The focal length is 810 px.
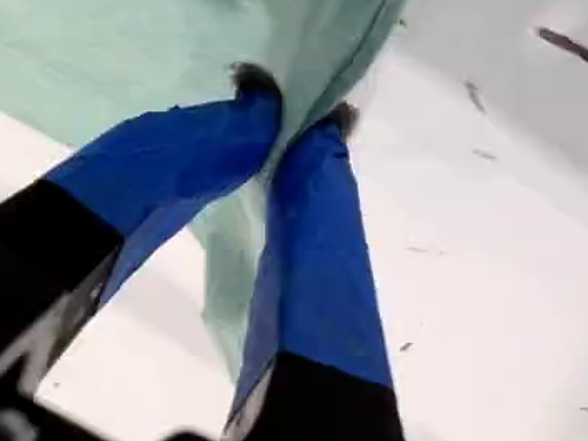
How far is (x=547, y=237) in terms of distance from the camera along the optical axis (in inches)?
9.44

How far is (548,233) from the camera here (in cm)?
23.9

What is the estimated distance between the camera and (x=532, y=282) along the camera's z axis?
0.826 feet

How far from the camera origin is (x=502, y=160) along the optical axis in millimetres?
228

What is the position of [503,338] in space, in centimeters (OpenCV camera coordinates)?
(6.8, 3.8, 26.9)

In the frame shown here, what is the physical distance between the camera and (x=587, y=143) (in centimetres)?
21.7

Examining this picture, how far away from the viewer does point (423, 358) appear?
0.929 feet

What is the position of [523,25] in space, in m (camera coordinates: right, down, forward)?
(0.057, -0.048, 0.202)

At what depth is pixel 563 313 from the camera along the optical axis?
25.5 centimetres

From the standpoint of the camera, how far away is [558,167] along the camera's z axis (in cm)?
22.4

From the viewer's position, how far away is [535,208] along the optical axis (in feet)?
0.77

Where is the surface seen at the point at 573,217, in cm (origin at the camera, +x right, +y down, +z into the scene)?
(7.9, -0.1, 23.2)
